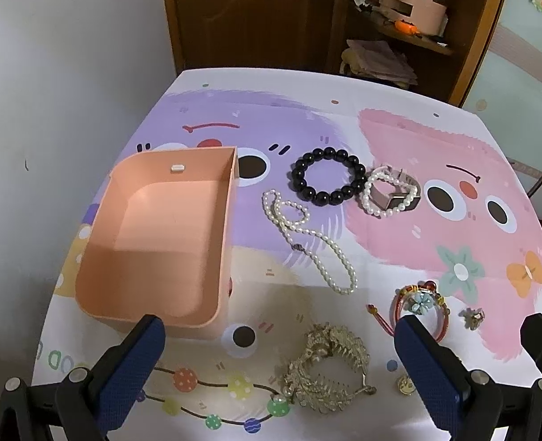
1. Point to the tablecloth.
(x=367, y=85)
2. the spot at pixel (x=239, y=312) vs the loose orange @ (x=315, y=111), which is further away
Not visible
